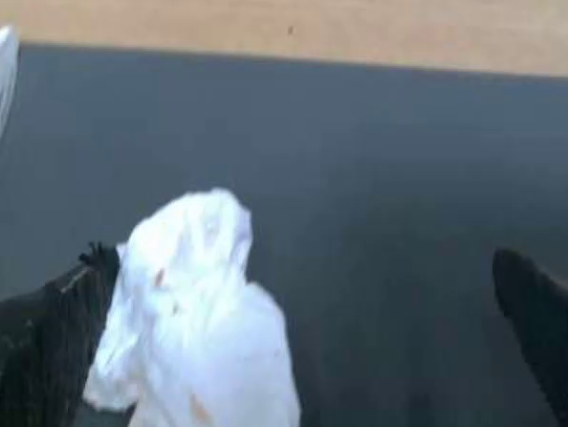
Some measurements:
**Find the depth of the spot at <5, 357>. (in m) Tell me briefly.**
0.079 m.

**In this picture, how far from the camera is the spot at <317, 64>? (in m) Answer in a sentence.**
I'd say 0.226 m.

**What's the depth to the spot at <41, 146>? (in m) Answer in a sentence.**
I'd estimate 0.179 m.

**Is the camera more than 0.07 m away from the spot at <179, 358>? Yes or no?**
Yes.

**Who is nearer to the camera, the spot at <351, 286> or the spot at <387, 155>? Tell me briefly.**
Should be the spot at <351, 286>.

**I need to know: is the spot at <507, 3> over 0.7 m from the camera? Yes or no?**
No.

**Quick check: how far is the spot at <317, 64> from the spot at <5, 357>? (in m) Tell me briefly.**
About 0.176 m apart.

